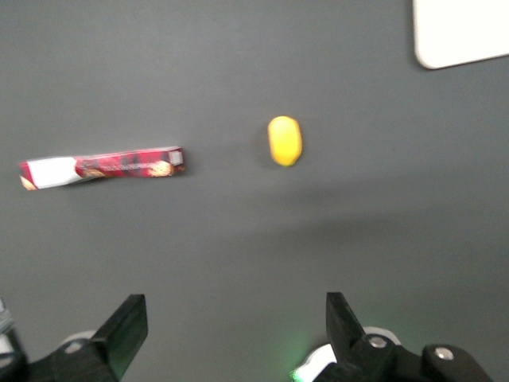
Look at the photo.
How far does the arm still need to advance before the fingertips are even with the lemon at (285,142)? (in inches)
14.5 inches
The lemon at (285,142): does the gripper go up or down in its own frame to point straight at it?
up
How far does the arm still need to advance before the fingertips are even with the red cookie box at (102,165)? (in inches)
14.6 inches
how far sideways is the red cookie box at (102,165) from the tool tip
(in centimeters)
left 24.8 centimeters
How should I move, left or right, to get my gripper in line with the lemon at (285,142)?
right
